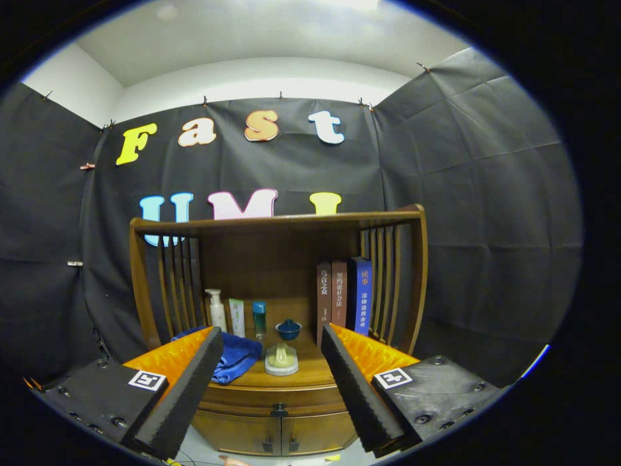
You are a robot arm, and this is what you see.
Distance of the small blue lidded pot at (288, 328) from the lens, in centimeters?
~54.1 centimeters
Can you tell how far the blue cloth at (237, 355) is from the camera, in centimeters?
~36.5 centimeters
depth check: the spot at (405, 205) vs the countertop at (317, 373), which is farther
The spot at (405, 205)
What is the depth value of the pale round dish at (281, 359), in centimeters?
~37.7 centimeters
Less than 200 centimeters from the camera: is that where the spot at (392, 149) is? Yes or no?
Yes
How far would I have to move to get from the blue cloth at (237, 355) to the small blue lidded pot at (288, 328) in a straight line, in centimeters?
~19.7 centimeters
